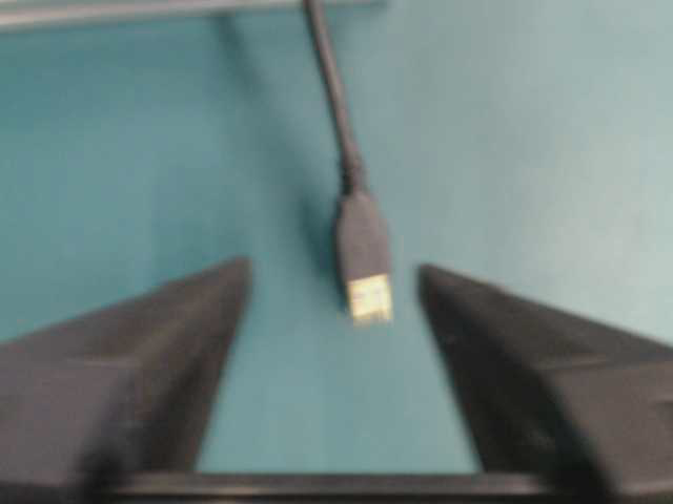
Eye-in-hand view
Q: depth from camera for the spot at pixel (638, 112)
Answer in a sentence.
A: The distance between the lens and the spot at pixel (638, 112) is 0.236 meters.
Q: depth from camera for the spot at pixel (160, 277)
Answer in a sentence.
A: The distance between the lens and the spot at pixel (160, 277) is 0.207 meters.
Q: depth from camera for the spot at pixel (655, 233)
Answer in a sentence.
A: The distance between the lens and the spot at pixel (655, 233) is 0.238 meters.
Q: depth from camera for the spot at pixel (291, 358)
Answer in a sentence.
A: The distance between the lens and the spot at pixel (291, 358) is 0.215 meters.
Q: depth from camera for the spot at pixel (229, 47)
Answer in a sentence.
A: The distance between the lens and the spot at pixel (229, 47) is 0.210 meters.
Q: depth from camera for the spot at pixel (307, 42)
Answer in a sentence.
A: The distance between the lens and the spot at pixel (307, 42) is 0.214 meters.
